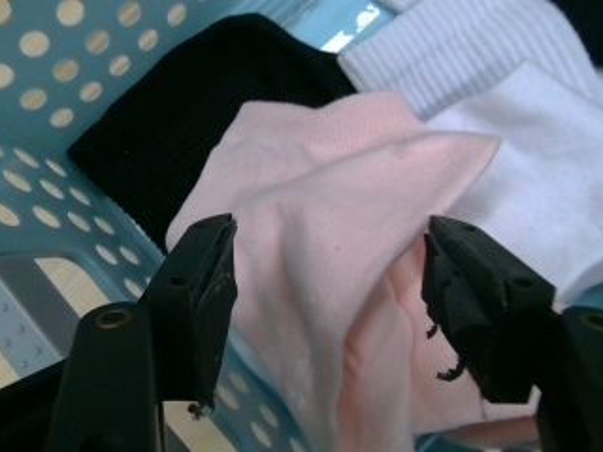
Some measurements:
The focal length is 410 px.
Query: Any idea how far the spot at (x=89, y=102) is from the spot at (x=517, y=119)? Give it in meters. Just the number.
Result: 0.157
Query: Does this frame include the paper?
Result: no
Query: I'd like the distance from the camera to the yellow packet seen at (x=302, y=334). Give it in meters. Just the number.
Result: yellow packet not found
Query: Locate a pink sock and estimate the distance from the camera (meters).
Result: (x=338, y=217), 0.115 meters
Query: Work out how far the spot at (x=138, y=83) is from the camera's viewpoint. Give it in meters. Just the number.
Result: 0.167
